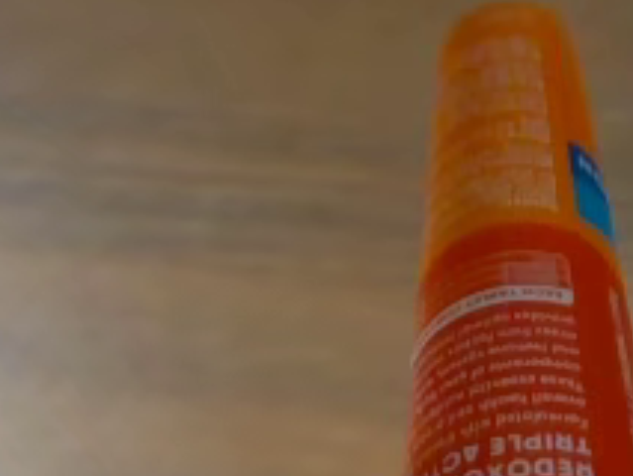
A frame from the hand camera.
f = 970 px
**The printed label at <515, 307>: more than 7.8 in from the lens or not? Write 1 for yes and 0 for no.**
0

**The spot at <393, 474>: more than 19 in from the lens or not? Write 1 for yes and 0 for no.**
0

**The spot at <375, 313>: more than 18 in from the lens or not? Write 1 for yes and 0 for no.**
0

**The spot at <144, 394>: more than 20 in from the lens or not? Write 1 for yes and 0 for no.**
0

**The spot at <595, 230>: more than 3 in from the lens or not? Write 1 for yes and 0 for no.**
1

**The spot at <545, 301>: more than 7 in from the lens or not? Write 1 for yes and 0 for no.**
0

